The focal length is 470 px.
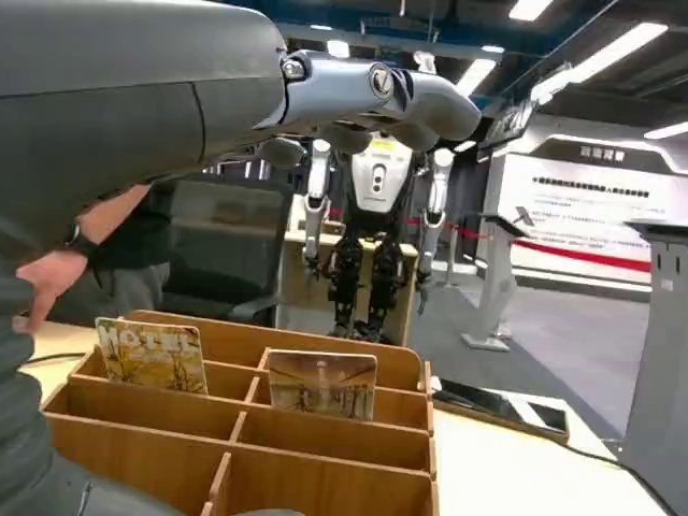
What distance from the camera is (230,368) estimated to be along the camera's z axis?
26.6cm

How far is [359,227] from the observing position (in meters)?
2.59

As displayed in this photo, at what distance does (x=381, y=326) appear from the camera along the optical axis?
9.325ft

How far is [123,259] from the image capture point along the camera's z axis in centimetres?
78.5

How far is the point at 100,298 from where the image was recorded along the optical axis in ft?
2.52

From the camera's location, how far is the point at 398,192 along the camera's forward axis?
8.033ft

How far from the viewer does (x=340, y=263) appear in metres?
2.67
